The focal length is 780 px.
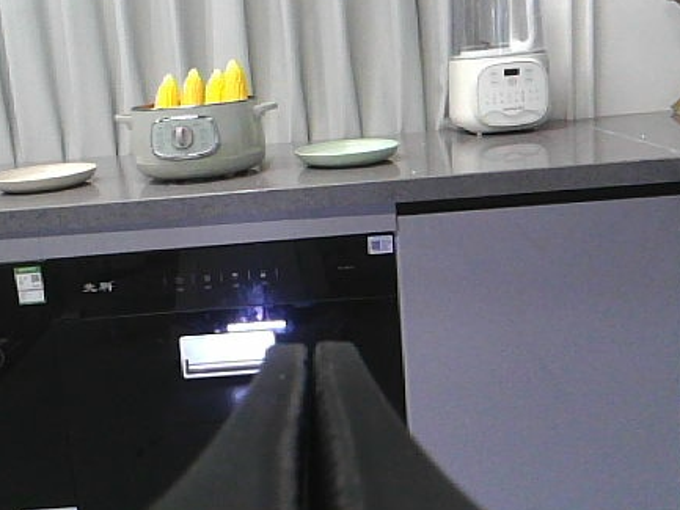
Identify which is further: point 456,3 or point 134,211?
point 456,3

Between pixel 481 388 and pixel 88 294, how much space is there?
26.79 inches

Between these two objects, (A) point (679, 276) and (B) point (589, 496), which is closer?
(A) point (679, 276)

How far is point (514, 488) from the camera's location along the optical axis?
55.69 inches

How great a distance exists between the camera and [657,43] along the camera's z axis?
181.9cm

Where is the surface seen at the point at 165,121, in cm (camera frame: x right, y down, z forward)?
(-29.9, -23.0, 132.5)

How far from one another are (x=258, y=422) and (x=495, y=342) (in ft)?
4.195

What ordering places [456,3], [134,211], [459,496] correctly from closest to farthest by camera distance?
[459,496]
[134,211]
[456,3]

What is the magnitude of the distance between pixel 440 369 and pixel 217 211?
46.2 cm

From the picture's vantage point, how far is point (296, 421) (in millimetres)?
94

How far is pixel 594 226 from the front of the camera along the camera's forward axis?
50.41 inches

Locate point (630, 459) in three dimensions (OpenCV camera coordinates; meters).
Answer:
(0.498, 0.349, 1.401)

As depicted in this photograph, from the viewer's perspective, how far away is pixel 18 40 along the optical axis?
1.799m

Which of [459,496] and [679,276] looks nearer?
[459,496]

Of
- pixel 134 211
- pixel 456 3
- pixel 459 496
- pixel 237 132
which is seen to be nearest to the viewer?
pixel 459 496

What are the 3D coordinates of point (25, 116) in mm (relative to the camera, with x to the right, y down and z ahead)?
(-754, -332, 1846)

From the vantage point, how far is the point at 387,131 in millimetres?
1871

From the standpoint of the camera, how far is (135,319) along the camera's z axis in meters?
1.319

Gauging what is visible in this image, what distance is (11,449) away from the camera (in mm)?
1379

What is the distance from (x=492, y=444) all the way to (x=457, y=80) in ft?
2.528

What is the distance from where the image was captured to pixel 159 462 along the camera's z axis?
1392 mm

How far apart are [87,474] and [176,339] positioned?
0.302 meters

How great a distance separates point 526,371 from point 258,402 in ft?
4.289
